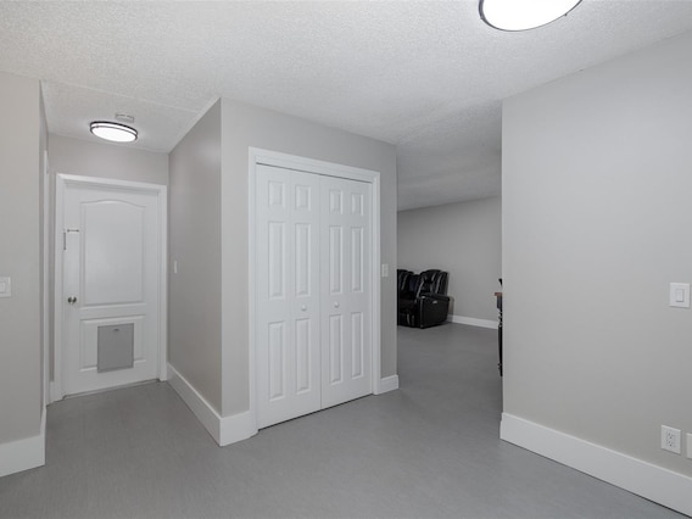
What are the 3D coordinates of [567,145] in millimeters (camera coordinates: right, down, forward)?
(1429, -735, 2310)

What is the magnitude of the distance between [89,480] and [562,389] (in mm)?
2992

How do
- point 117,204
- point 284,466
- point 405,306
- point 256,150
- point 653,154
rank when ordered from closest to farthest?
1. point 653,154
2. point 284,466
3. point 256,150
4. point 117,204
5. point 405,306

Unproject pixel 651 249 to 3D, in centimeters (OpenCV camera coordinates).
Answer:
(169, -6, 196)

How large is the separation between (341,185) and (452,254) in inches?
192

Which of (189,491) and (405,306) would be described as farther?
(405,306)

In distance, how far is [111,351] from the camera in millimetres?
3846

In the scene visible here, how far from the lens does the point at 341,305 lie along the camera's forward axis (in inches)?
133

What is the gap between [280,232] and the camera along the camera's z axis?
3.00 meters

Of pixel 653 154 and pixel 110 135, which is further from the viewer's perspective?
pixel 110 135

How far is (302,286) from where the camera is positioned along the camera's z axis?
312cm

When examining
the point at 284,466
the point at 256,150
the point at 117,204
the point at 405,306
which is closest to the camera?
the point at 284,466

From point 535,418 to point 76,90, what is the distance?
3.91m

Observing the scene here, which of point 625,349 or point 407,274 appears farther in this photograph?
point 407,274

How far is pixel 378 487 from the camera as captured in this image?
6.95 ft

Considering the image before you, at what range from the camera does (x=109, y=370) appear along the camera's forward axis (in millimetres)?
3871

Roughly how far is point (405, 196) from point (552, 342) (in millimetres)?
4718

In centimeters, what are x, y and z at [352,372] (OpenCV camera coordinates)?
(7, 105, 343)

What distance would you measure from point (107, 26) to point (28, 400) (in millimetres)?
2303

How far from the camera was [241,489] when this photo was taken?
2144 mm

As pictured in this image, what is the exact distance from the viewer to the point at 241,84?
2498 millimetres

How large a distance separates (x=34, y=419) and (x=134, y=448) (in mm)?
630

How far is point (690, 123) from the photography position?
182cm
